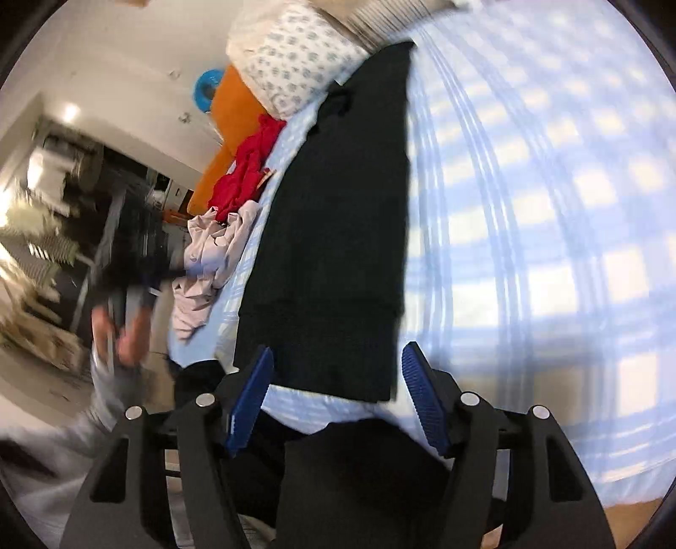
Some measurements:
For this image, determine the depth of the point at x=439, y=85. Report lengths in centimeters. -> approx. 26.5 centimeters
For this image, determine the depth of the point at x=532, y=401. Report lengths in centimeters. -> approx. 9.8 centimeters
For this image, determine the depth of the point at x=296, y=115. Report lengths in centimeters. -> approx. 81.3 centimeters
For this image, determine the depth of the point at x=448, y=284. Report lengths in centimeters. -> approx. 16.9 centimeters
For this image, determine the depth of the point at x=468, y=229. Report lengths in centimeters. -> approx. 17.1 centimeters
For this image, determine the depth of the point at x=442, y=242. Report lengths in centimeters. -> approx. 18.5 centimeters
